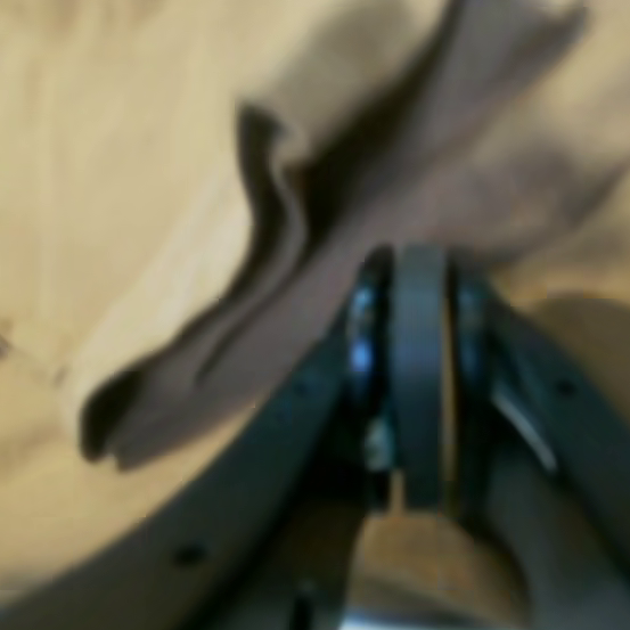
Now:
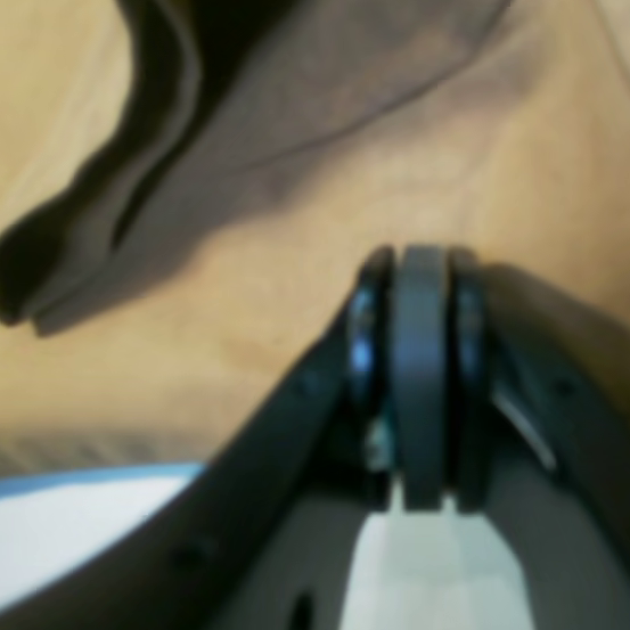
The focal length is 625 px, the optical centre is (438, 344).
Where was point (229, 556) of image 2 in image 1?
on the gripper
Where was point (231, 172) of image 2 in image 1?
hidden
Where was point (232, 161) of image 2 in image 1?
hidden
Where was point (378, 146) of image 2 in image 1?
hidden
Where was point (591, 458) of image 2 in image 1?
on the gripper
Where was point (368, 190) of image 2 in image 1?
hidden
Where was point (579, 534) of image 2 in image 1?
on the gripper
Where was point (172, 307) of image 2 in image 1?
hidden
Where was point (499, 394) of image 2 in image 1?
on the gripper
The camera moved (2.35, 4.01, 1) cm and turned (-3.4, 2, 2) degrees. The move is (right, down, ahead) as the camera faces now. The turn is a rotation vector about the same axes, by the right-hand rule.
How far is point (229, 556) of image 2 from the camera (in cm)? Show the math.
Match in image 1: it moves with the camera, so can't triangulate
Depth by eye: about 5.9 cm
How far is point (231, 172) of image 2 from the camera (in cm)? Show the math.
Match in image 1: hidden, so can't triangulate
Depth by eye: about 16.2 cm
